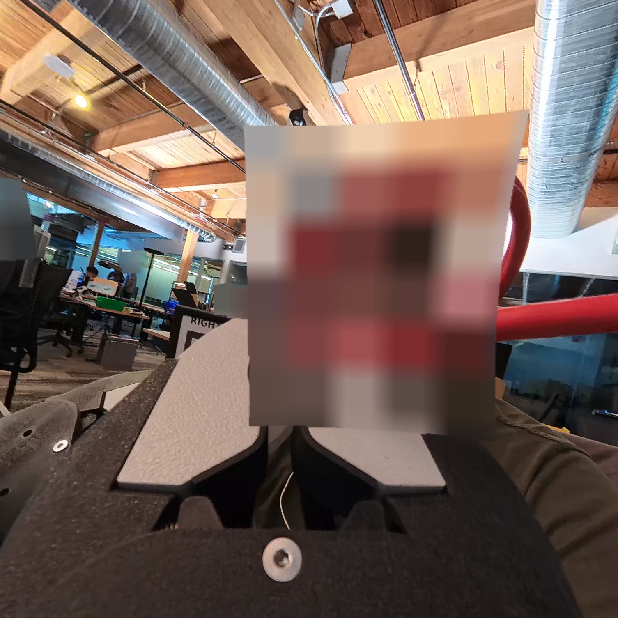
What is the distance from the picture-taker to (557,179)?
2.98m

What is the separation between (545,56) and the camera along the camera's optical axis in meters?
2.01

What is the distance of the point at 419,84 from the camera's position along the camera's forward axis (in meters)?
3.12

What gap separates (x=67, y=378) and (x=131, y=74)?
11.261 feet

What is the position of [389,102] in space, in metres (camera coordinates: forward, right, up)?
(3.384, 0.738, 1.961)

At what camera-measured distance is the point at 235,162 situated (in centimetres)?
466.1

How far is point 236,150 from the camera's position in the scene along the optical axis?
456.8cm

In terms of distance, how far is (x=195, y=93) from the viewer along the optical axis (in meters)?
2.54

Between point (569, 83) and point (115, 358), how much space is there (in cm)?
483.9

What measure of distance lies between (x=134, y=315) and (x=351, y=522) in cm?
484.1

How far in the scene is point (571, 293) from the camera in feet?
15.18

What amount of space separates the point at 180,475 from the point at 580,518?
1.084 feet

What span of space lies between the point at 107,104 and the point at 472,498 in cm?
589.6

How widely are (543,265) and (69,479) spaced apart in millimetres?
4736

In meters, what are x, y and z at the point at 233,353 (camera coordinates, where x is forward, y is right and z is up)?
(0.095, -0.023, -0.014)

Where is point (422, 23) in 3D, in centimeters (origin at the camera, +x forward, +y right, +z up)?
(259.0, 78.8, 203.4)

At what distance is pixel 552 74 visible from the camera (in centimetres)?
208.9

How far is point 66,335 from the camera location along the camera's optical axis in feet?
14.58
